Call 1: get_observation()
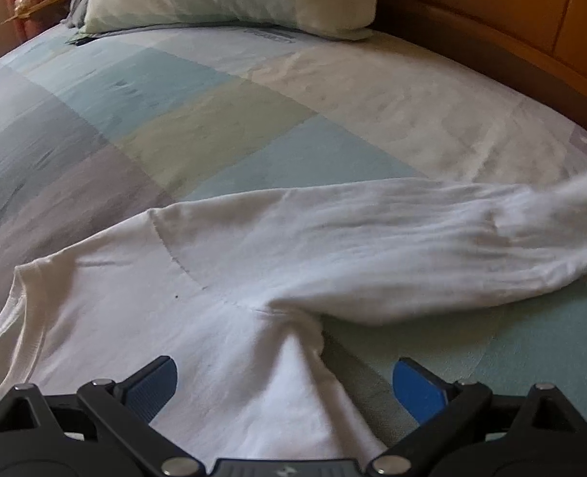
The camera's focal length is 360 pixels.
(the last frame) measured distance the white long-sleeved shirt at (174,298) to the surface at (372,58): 42.5 cm
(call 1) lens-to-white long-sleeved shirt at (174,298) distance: 21.9 cm
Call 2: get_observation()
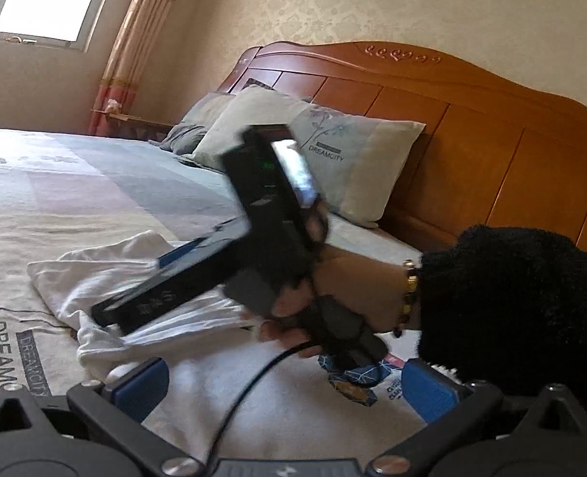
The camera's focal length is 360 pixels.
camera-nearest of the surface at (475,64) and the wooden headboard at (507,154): the wooden headboard at (507,154)
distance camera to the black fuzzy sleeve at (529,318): 20.9 cm
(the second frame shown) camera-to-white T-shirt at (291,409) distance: 23.4 cm
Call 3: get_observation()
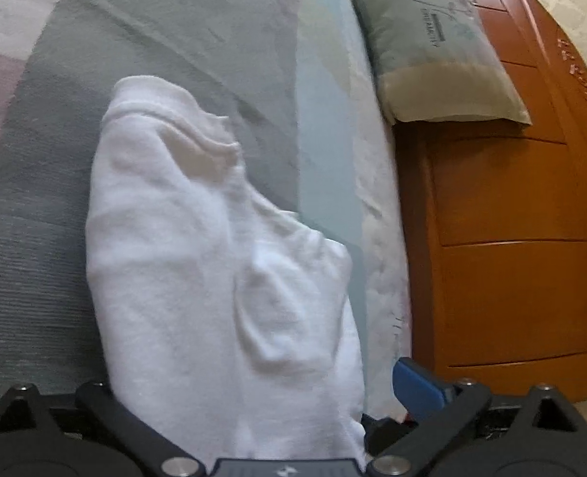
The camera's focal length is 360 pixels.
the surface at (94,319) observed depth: 13.4 cm
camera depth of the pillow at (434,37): 66.5 cm
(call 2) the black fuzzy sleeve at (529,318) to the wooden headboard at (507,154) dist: 89.3 cm
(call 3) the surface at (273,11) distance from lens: 33.6 cm
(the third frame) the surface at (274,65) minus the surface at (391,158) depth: -43.4 cm
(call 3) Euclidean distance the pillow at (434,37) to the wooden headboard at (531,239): 49.9 cm
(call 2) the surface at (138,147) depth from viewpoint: 126.7 cm
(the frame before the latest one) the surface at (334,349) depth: 25.9 cm
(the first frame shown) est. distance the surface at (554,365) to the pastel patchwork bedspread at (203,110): 39.8 cm
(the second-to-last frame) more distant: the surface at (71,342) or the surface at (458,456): the surface at (71,342)
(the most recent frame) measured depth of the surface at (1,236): 10.1 cm
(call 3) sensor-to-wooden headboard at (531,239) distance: 69.9 cm
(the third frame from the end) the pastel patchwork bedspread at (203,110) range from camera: 36.5 cm
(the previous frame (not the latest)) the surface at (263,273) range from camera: 23.4 cm
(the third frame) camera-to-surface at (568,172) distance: 71.4 cm
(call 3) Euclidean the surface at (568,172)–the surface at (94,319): 99.9 cm
